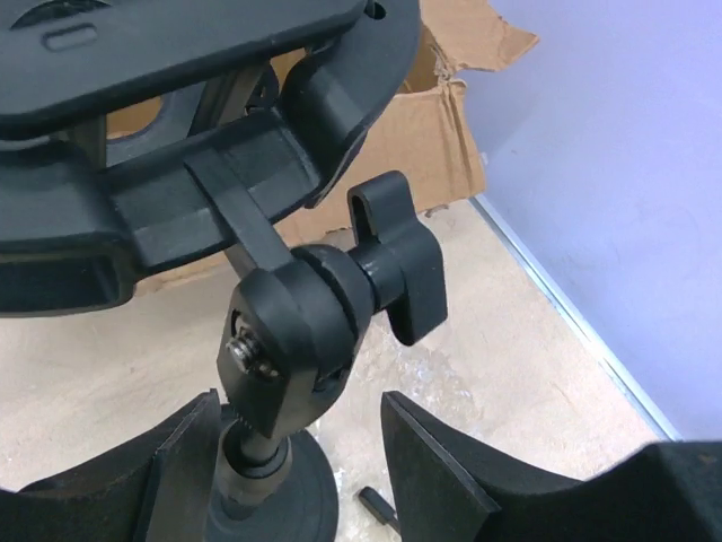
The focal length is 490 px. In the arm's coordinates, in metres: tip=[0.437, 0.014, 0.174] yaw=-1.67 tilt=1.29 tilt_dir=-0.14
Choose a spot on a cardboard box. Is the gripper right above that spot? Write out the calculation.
Cardboard box: at (421, 143)
Where the gripper would land: (301, 398)
Offset right in the image ≈ 0.072 m
Offset up in the image ≈ 0.154 m
Image right, in the arm's axes = (cos(yaw), sin(yaw)) = (cos(-1.67), sin(-1.67)) = (-0.099, -0.995)
Image up, in the arm's axes = (-sin(yaw), cos(yaw)) = (0.995, -0.099)
Move = offset right × image right + offset up × image up = 0.072 × (-0.099, -0.995) + 0.154 × (0.995, -0.099) = (0.146, -0.087) m
New position = tip + move = (0.437, 0.014) + (0.146, -0.087) = (0.583, -0.073) m
Distance to move = √(0.146² + (-0.087)²) = 0.170 m
Lined up (within 0.02 m)? 0.170 ≥ 0.02, so no
